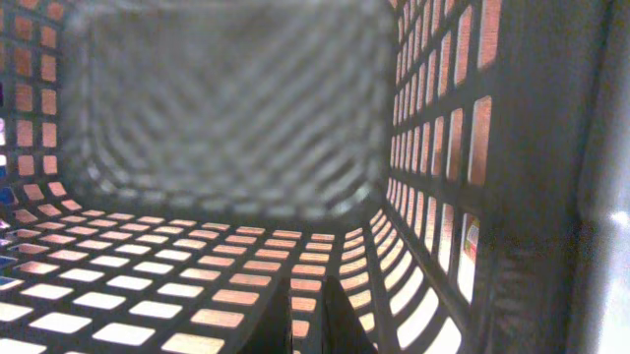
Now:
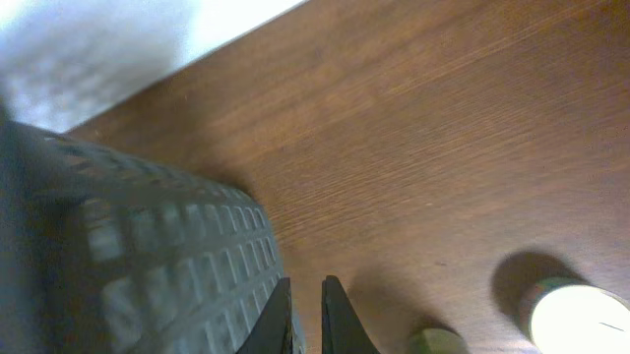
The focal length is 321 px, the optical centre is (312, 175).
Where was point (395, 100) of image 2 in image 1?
out of view
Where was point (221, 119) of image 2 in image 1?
out of view
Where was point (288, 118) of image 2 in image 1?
out of view
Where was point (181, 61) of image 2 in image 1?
out of view
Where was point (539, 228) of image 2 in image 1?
out of view
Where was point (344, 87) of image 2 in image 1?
out of view
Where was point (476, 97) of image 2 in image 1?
out of view
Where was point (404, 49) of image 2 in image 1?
out of view
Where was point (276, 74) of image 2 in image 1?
out of view
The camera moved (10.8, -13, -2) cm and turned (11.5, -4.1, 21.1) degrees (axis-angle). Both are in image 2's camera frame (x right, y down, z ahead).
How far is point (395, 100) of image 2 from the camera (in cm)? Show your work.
In image 1: out of view, so can't triangulate
Estimated depth ≈ 33.1 cm
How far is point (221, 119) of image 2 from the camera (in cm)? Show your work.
In image 1: out of view, so can't triangulate
Estimated depth ≈ 38.5 cm
